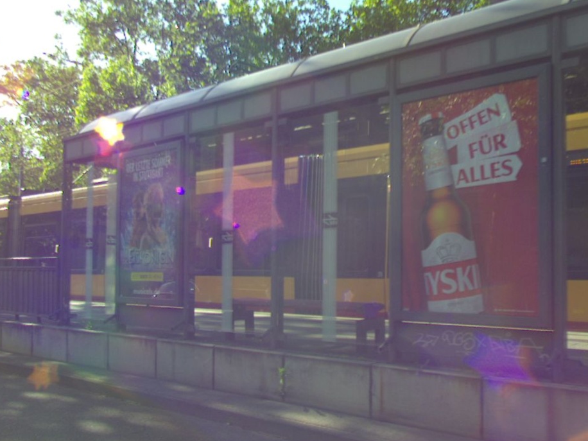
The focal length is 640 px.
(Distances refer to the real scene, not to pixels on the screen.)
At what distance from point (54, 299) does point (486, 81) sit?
6676 mm

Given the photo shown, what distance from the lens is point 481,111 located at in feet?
16.3

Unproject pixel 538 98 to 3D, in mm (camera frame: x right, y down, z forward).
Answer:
(1764, -849, 4672)

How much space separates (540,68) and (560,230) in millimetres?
1127

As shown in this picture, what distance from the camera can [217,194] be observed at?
22.6ft

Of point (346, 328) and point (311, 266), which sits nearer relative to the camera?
point (346, 328)

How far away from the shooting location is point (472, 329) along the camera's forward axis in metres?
4.86

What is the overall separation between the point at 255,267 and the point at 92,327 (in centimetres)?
407

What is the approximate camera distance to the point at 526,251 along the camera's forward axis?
4664 mm

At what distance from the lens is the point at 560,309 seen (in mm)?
4463

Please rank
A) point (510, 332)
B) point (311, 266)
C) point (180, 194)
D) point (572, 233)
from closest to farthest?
1. point (572, 233)
2. point (510, 332)
3. point (180, 194)
4. point (311, 266)

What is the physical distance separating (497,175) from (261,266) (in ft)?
23.7

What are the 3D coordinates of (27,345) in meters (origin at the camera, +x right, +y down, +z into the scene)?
(-3.88, 1.77, 9.24)

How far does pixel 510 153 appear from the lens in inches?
189

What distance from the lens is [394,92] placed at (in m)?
5.45

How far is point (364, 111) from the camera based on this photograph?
7865mm

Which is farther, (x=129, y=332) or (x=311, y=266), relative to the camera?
(x=311, y=266)

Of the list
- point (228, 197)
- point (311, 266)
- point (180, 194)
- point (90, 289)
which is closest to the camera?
point (228, 197)

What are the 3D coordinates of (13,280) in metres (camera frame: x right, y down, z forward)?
(-4.36, 0.90, 9.90)

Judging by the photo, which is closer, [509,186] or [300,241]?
[509,186]

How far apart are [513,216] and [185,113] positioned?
4094 mm

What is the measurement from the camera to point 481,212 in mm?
4896

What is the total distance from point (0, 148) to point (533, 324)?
173ft
